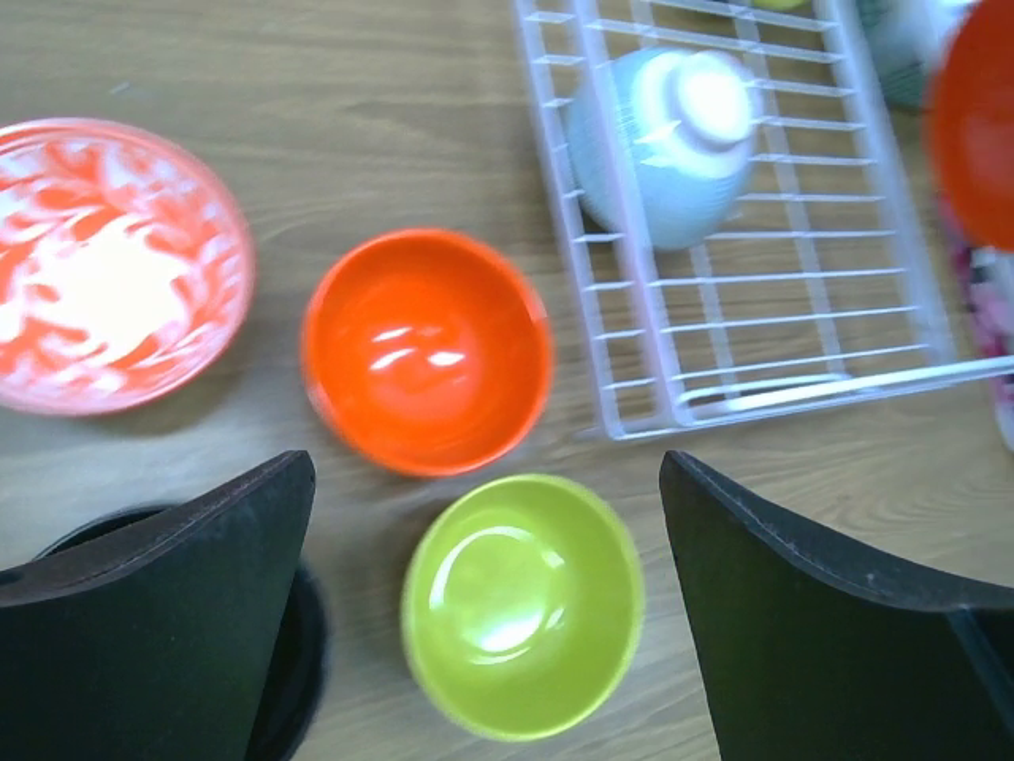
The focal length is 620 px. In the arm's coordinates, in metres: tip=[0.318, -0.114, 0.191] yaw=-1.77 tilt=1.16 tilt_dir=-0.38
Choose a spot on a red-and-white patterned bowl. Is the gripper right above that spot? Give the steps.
Red-and-white patterned bowl: at (129, 249)
Spot straight below the gripper: (366, 506)
Error right in the picture ≈ -0.113 m
Error up in the picture ≈ 0.107 m
Picture right, in the arm's axes = (cos(yaw), sin(yaw)) = (cos(-1.77), sin(-1.77)) = (-0.198, -0.980)
Picture up, in the arm's axes = (-sin(yaw), cos(yaw)) = (0.980, -0.198)
Move = error right * picture right + error up * picture up = -0.113 * (-0.198, -0.980) + 0.107 * (0.980, -0.198) = (0.127, 0.090) m
Target = tip + move = (0.318, -0.114) + (0.127, 0.090) = (0.445, -0.024) m
Length of the move = sqrt(0.127^2 + 0.090^2) = 0.156 m
Lined up (within 0.02 m)? 0.156 >= 0.02, so no
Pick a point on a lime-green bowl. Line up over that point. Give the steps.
Lime-green bowl: at (523, 598)
Spot straight below the gripper: (366, 506)
Error right in the picture ≈ 0.080 m
Error up in the picture ≈ -0.045 m
Picture right, in the arm's axes = (cos(yaw), sin(yaw)) = (cos(-1.77), sin(-1.77)) = (-0.198, -0.980)
Picture up, in the arm's axes = (-sin(yaw), cos(yaw)) = (0.980, -0.198)
Move = error right * picture right + error up * picture up = 0.080 * (-0.198, -0.980) + (-0.045) * (0.980, -0.198) = (-0.060, -0.069) m
Target = tip + move = (0.318, -0.114) + (-0.060, -0.069) = (0.258, -0.183) m
Length of the move = sqrt((-0.060)^2 + (-0.069)^2) = 0.091 m
Already lined up (within 0.02 m)? 0.091 >= 0.02, so no
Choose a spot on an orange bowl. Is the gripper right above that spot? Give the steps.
Orange bowl: at (428, 344)
Spot straight below the gripper: (366, 506)
Error right in the picture ≈ 0.020 m
Error up in the picture ≈ 0.077 m
Picture right, in the arm's axes = (cos(yaw), sin(yaw)) = (cos(-1.77), sin(-1.77)) = (-0.198, -0.980)
Picture up, in the arm's axes = (-sin(yaw), cos(yaw)) = (0.980, -0.198)
Move = error right * picture right + error up * picture up = 0.020 * (-0.198, -0.980) + 0.077 * (0.980, -0.198) = (0.071, -0.035) m
Target = tip + move = (0.318, -0.114) + (0.071, -0.035) = (0.389, -0.149) m
Length of the move = sqrt(0.071^2 + (-0.035)^2) = 0.079 m
Lined up (within 0.02 m)? 0.079 >= 0.02, so no
